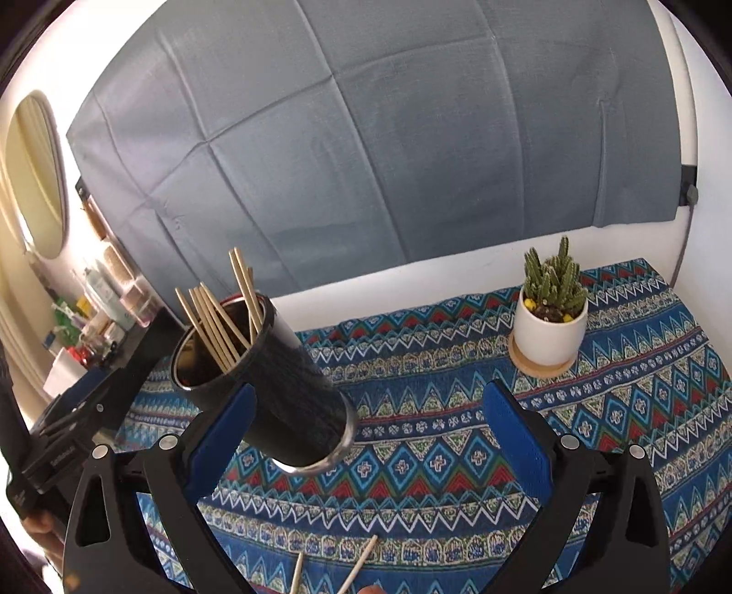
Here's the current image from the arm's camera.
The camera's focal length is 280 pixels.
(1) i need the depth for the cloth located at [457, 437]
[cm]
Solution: 23.0 centimeters
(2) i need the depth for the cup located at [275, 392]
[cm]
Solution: 18.9 centimeters
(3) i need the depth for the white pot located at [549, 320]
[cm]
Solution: 21.0 centimeters
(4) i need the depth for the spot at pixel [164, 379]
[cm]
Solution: 46.8 centimeters
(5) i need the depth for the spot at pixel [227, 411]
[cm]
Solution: 8.4 centimeters
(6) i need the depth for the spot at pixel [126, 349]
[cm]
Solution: 50.7 centimeters
